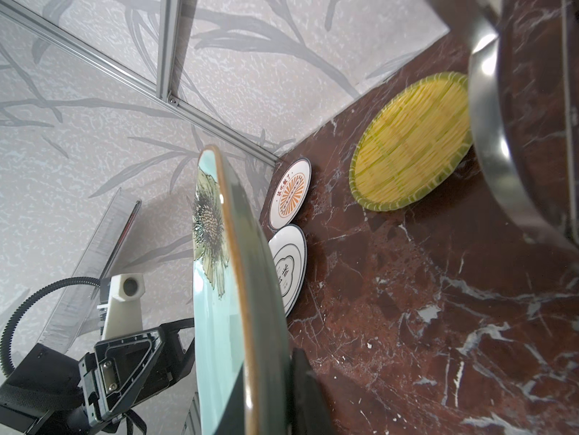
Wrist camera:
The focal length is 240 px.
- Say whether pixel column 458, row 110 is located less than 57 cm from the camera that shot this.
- Yes
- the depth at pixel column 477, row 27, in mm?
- 120 mm
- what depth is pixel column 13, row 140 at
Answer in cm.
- 54.5 cm
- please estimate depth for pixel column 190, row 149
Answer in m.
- 0.759 m
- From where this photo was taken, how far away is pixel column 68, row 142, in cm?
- 60.0 cm
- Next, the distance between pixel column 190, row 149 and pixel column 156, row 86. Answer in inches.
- 7.1 in
